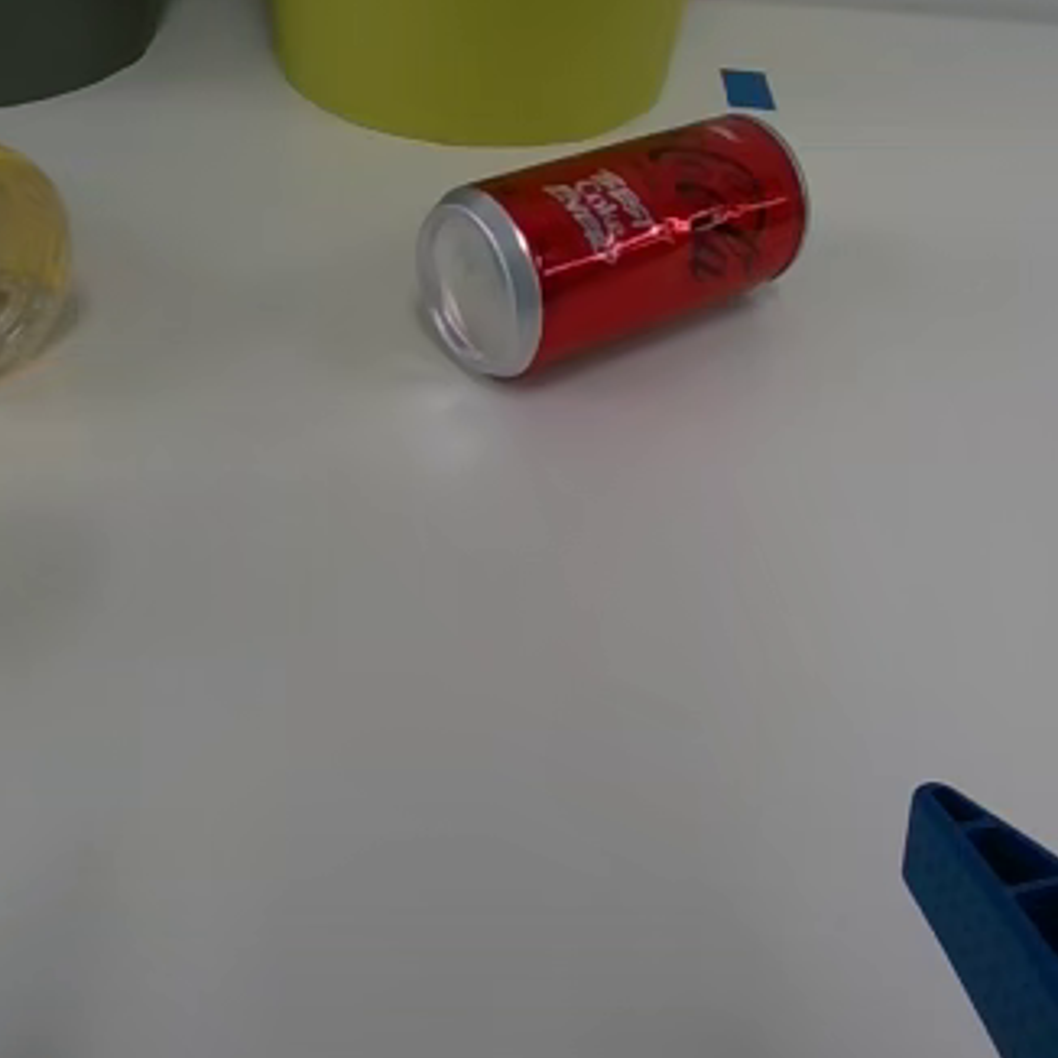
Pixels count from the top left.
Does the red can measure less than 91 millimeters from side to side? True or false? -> true
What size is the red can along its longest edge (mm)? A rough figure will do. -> 114
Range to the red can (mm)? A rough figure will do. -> 320
